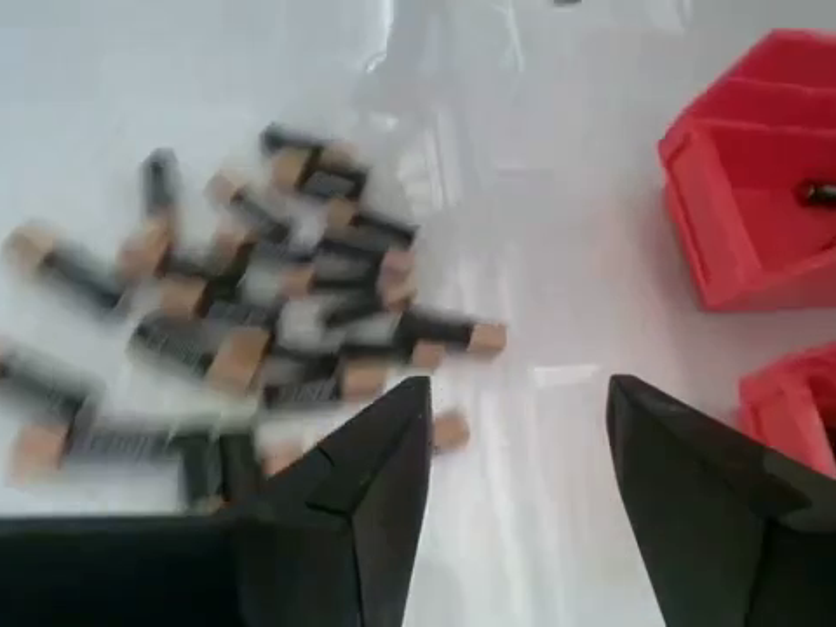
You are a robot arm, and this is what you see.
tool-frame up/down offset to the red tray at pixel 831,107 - up 5 cm
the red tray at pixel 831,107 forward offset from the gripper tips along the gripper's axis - 21 cm
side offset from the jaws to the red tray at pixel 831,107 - right 18 cm
